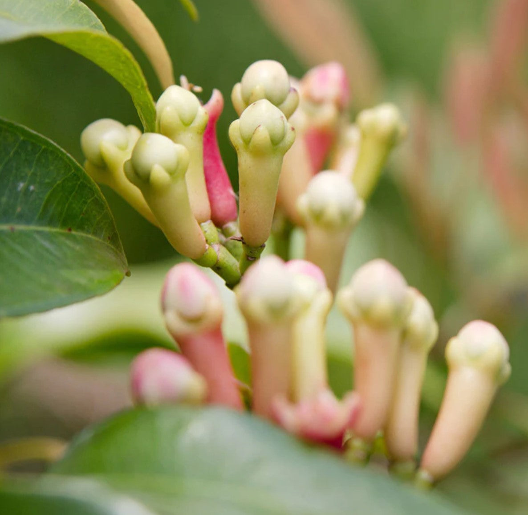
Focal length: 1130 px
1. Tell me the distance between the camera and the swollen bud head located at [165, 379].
101 mm
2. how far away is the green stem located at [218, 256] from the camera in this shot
112 mm
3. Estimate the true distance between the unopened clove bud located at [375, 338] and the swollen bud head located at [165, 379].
20 mm
